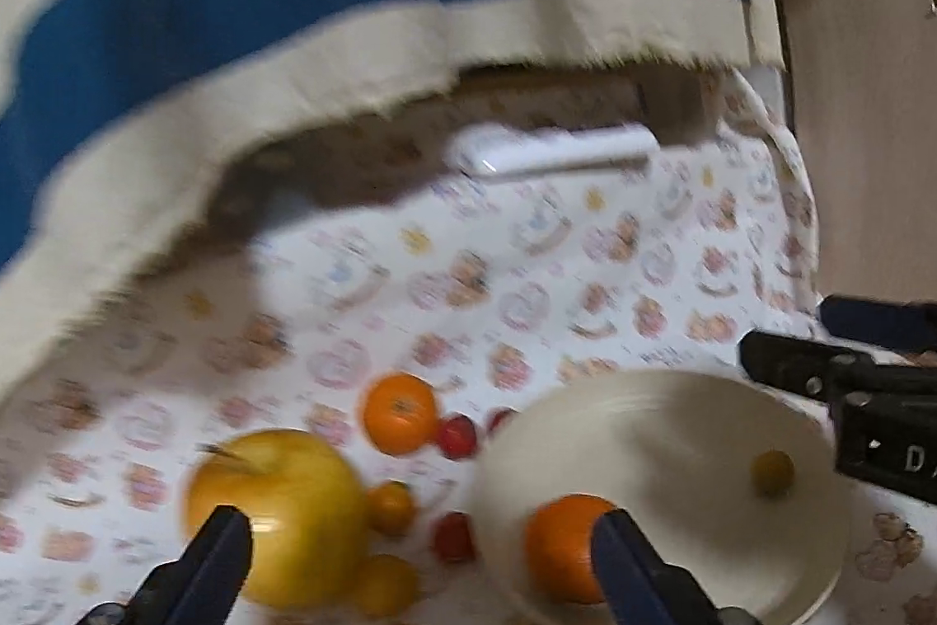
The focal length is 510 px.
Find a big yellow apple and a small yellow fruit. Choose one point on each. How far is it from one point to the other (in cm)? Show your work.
Big yellow apple: at (297, 494), depth ≈ 20.6 cm
Small yellow fruit: at (385, 590), depth ≈ 20.9 cm
Offset in the image plane ≈ 5.8 cm
Depth offset = 20.9 − 20.6 = 0.3 cm
Distance = √(offset in the image plane² + depth offset²) = √(5.8² + 0.3²) = 5.8 cm
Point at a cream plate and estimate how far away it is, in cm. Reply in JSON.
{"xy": [668, 445], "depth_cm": 26.3}
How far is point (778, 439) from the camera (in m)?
0.231
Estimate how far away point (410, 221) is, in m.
0.290
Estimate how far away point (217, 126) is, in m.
0.205
